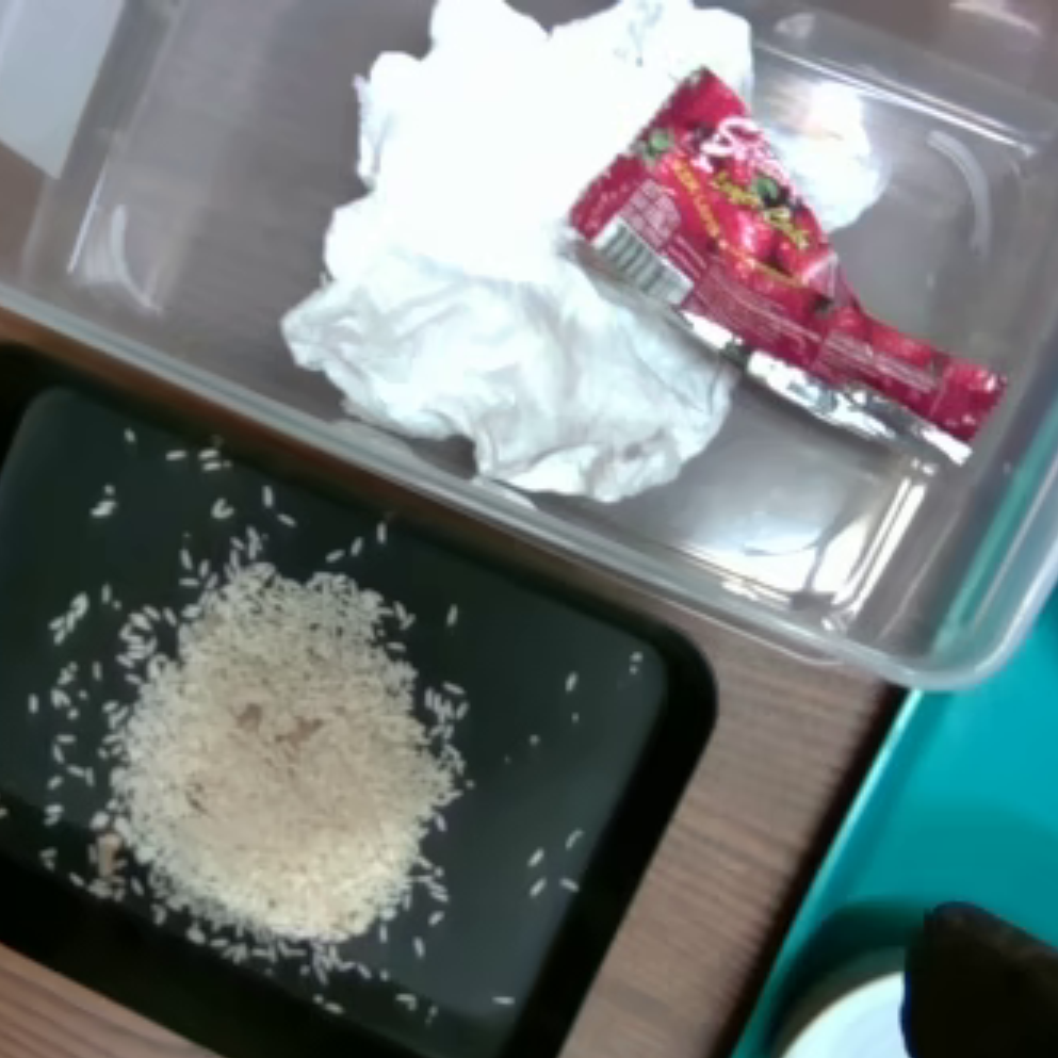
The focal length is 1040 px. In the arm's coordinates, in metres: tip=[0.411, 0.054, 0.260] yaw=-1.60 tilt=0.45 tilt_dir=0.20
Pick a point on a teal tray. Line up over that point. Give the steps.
Teal tray: pixel (1034, 813)
Spot straight below the gripper: (498, 664)
Offset right in the picture ≈ 0.173 m
Offset up in the picture ≈ -0.046 m
Picture right, in the arm's axes = (cos(yaw), sin(yaw)) = (cos(-1.60), sin(-1.60)) = (-0.029, -1.000)
Picture up, in the arm's axes = (-sin(yaw), cos(yaw)) = (1.000, -0.029)
Move = offset right * picture right + offset up * picture up = 0.173 * (-0.029, -1.000) + (-0.046) * (1.000, -0.029) = (-0.051, -0.172) m
Target = tip + move = (0.411, 0.054) + (-0.051, -0.172) = (0.360, -0.118) m
Length of the move = sqrt((-0.051)^2 + (-0.172)^2) = 0.179 m
Already lined up (within 0.02 m)? 0.179 >= 0.02, so no
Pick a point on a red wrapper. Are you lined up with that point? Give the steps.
Red wrapper: pixel (692, 218)
Spot straight below the gripper: (498, 664)
Offset right in the picture ≈ 0.058 m
Offset up in the picture ≈ 0.139 m
Picture right, in the arm's axes = (cos(yaw), sin(yaw)) = (cos(-1.60), sin(-1.60)) = (-0.029, -1.000)
Picture up, in the arm's axes = (-sin(yaw), cos(yaw)) = (1.000, -0.029)
Move = offset right * picture right + offset up * picture up = 0.058 * (-0.029, -1.000) + 0.139 * (1.000, -0.029) = (0.137, -0.062) m
Target = tip + move = (0.411, 0.054) + (0.137, -0.062) = (0.548, -0.008) m
Length of the move = sqrt(0.137^2 + (-0.062)^2) = 0.150 m
Lined up (within 0.02 m)? 0.150 >= 0.02, so no
